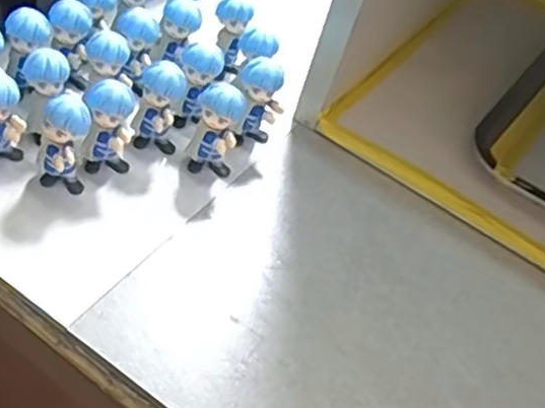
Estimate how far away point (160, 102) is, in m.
0.450
